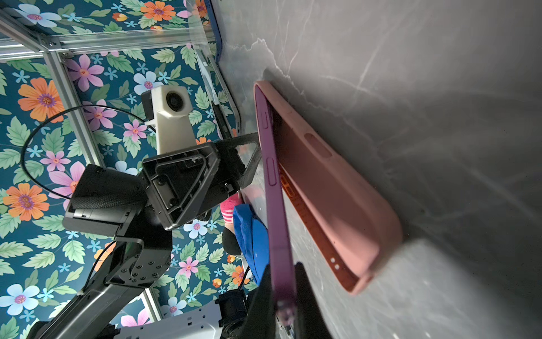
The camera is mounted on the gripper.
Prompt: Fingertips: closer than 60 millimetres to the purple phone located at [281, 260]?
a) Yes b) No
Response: a

